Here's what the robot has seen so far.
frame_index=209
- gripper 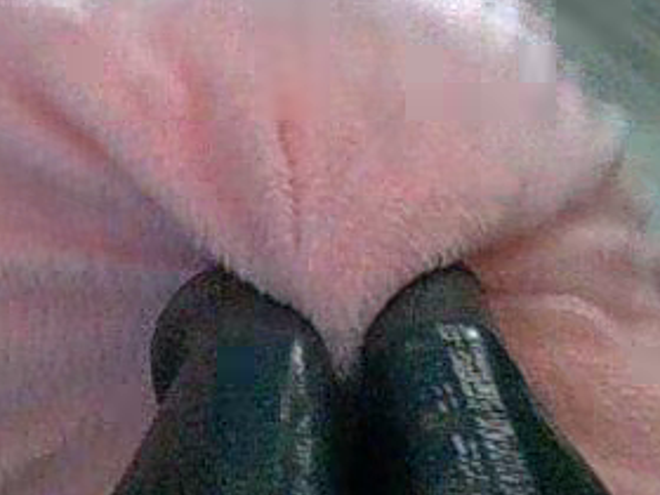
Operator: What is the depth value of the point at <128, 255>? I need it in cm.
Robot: About 9.8cm.
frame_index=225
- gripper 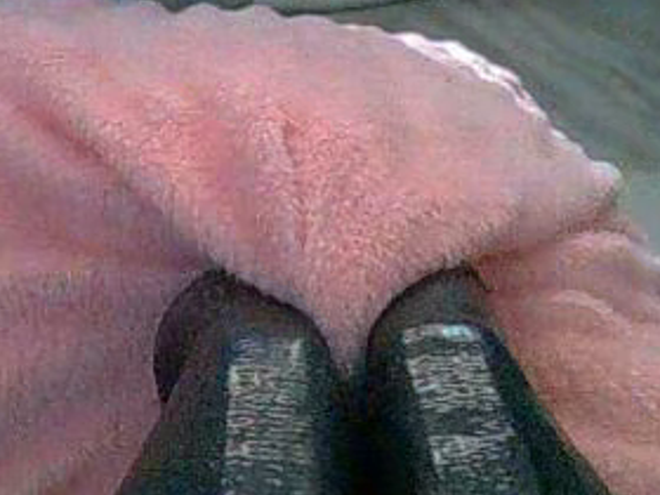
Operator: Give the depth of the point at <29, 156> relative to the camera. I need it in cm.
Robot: About 10.7cm.
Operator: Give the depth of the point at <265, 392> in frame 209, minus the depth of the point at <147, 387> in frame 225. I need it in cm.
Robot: -3.3cm.
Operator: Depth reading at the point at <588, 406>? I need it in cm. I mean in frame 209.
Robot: About 10.1cm.
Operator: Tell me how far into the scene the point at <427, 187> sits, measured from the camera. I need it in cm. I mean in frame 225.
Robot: About 9.4cm.
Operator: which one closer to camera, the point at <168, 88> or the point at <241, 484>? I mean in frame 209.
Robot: The point at <241, 484>.
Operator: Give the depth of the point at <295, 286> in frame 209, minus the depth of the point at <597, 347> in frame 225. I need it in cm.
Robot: -2.3cm.
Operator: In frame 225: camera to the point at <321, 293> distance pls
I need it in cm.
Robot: About 8.1cm.
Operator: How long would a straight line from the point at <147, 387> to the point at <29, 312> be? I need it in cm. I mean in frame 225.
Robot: About 1.5cm.
